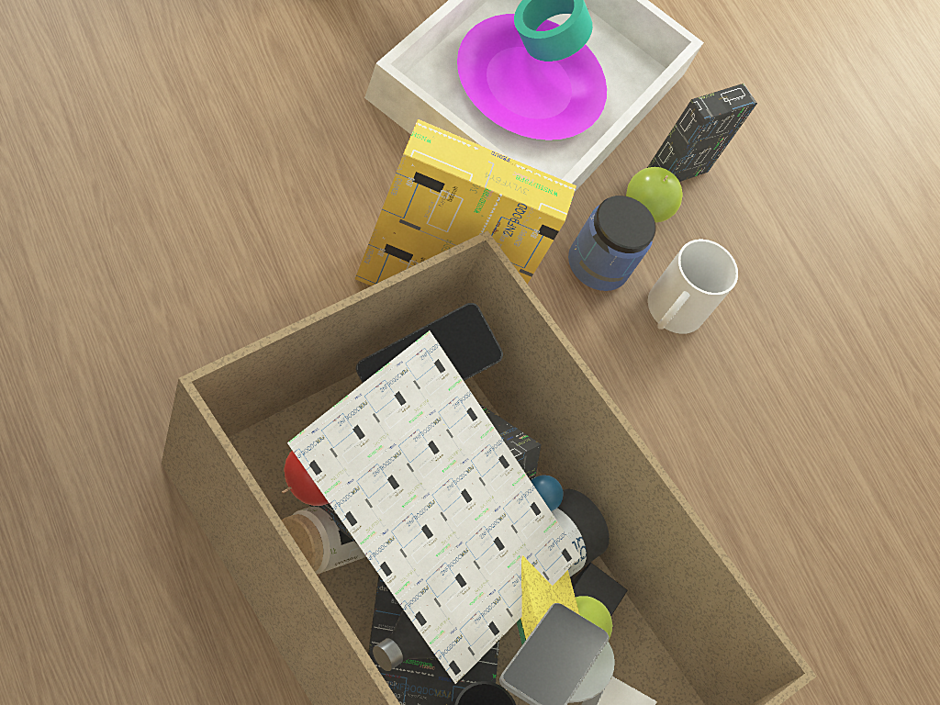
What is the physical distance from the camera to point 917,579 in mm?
1813

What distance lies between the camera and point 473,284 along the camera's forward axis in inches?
65.85

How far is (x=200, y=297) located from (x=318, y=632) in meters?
0.499

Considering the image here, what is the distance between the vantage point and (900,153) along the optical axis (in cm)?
216.0

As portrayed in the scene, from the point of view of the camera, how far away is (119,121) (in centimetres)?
181.2

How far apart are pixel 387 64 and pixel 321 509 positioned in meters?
0.646

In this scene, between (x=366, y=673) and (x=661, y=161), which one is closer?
(x=366, y=673)

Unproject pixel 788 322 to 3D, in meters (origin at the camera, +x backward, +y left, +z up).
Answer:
(-1.951, -0.437, 0.041)

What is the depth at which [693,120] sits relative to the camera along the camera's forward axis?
6.174 feet

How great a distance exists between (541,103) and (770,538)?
0.685 m

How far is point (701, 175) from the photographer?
2033 mm

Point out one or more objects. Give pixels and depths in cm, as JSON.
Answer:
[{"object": "plate", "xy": [530, 83], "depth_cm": 201.8}, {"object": "jar", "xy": [612, 242], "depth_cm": 179.8}]

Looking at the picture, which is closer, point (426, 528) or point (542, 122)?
point (426, 528)

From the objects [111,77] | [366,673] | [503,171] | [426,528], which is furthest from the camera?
[111,77]

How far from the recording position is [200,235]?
1.767 meters

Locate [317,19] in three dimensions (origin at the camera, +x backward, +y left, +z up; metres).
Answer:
(-1.977, 0.213, 0.463)

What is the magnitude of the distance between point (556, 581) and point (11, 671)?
57.5 cm

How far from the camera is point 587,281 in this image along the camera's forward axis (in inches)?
73.80
